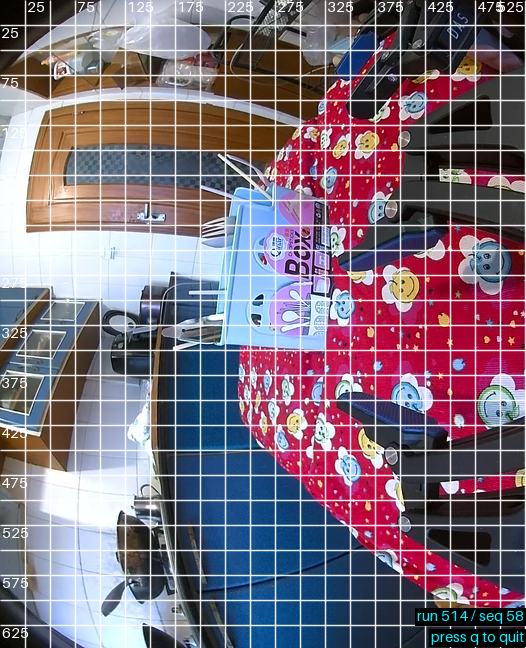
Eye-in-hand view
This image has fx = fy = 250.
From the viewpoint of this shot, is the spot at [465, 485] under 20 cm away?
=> yes
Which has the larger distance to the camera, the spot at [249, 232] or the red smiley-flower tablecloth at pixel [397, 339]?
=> the spot at [249, 232]
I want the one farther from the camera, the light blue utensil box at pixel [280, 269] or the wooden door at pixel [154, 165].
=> the wooden door
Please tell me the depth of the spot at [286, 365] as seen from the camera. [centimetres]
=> 35 cm
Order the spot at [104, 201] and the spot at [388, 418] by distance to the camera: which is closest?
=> the spot at [388, 418]
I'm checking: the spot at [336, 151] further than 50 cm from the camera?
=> no
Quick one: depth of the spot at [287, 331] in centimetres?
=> 25 cm
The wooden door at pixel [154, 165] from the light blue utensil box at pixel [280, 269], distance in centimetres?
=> 144 cm
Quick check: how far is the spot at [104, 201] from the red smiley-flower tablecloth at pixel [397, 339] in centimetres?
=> 165 cm
